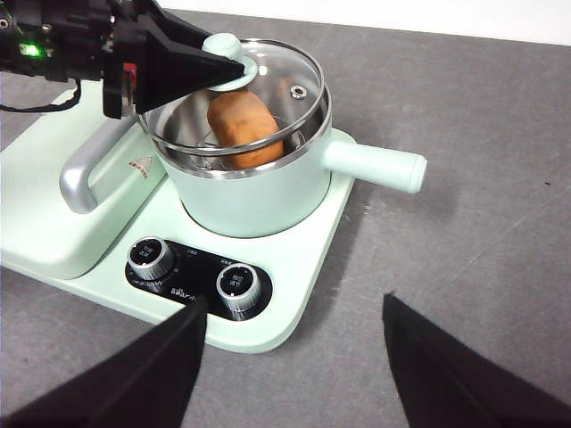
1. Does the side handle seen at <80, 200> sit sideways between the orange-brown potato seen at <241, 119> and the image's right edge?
no
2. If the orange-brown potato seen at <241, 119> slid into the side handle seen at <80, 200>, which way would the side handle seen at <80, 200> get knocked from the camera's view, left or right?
left
